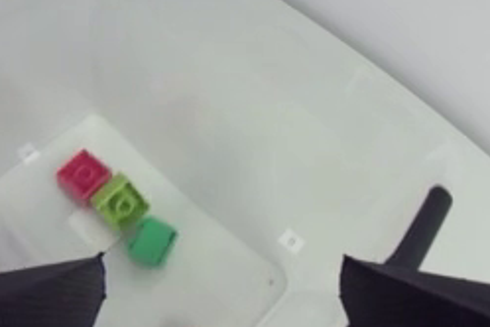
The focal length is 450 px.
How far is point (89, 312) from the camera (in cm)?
9.9
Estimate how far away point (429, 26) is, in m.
0.455
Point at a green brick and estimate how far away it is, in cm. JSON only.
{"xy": [121, 205], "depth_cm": 31.9}
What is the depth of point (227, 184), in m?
0.323
